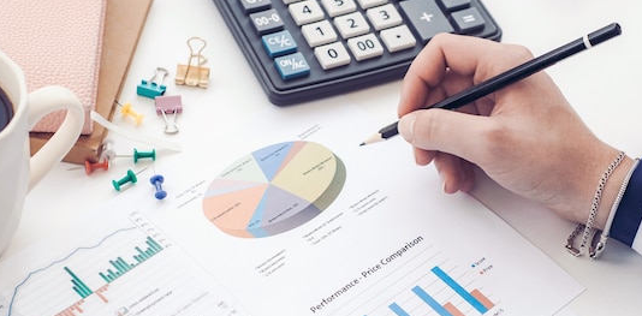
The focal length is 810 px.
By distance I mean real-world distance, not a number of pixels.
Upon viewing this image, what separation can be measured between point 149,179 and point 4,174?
136 millimetres

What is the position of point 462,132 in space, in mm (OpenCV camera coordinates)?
(100, -18, 572)

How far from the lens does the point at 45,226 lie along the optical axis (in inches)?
22.5

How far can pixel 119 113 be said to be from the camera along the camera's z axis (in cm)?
64

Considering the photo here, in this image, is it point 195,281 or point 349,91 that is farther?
point 349,91

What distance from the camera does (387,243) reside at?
0.58 metres

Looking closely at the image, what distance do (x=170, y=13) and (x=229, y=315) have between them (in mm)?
304

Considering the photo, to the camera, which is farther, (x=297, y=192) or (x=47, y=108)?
(x=297, y=192)

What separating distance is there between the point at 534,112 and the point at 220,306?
0.26 m

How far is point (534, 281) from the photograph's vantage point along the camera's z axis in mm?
567

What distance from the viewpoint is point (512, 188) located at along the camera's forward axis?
604mm

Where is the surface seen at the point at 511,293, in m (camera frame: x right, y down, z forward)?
(0.13, 0.09, 0.56)

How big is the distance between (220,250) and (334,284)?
0.08 m

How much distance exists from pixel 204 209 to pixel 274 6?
0.65 ft

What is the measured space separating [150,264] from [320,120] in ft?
0.60

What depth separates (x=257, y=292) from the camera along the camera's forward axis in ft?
1.79

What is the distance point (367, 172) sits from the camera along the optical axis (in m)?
0.63

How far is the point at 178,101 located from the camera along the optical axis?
649 mm

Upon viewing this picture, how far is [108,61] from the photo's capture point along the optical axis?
0.66m

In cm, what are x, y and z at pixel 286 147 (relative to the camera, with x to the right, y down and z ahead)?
(-3, -1, 63)

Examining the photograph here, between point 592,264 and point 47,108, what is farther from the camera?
point 592,264
